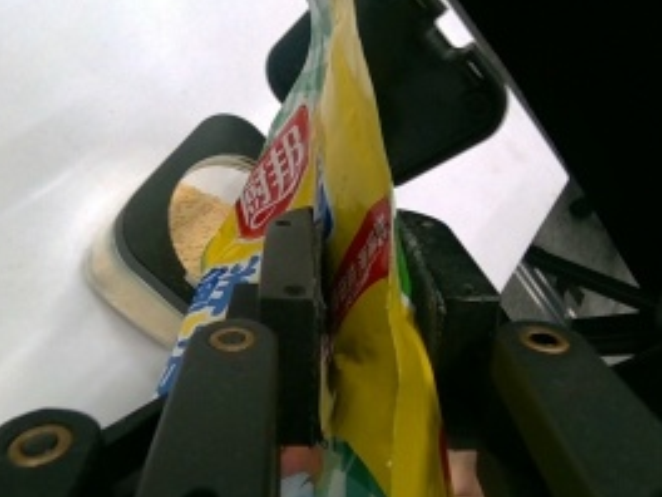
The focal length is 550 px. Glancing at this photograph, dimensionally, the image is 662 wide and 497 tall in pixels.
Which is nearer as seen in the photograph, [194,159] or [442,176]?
[194,159]

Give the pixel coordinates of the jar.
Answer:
[199,214]

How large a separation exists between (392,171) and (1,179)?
171 mm

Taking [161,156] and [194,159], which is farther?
[161,156]

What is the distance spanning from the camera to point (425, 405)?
7.4 centimetres

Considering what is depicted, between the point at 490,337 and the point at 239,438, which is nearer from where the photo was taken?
the point at 239,438

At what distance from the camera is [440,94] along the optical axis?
18.5 centimetres

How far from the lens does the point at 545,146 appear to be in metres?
0.464

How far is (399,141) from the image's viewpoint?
20.5 cm

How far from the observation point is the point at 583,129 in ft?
4.155

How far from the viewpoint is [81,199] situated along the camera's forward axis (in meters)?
0.251

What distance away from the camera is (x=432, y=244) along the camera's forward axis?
0.097 m

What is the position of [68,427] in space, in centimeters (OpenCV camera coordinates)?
(-3.0, 2.0, 6.0)

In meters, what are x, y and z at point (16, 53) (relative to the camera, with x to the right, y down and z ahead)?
(-0.148, -0.092, 0.246)

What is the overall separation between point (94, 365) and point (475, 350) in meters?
0.208

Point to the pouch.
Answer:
(357,136)

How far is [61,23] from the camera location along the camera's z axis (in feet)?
0.857

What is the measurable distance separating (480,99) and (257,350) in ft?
0.457

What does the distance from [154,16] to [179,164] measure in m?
0.141
